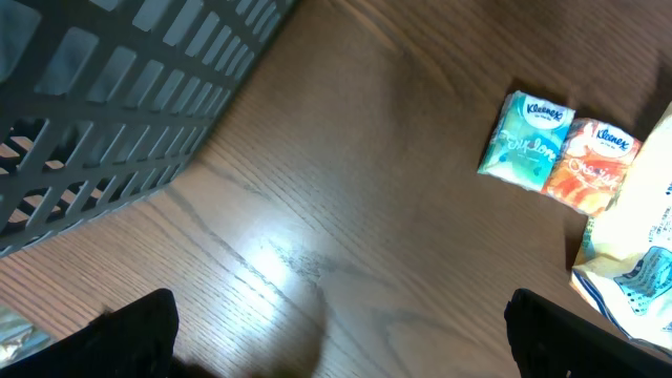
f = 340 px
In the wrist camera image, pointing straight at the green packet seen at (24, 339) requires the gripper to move down.
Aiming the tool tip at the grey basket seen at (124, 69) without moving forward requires 9.7 centimetres to the left and 5.4 centimetres up.
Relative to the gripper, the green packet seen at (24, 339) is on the left.
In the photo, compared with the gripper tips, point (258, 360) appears lower.
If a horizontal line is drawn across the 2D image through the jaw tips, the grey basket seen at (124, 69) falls above it.
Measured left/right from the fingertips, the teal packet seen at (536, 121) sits 16.5 centimetres to the right.
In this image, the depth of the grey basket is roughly 15.4 centimetres.
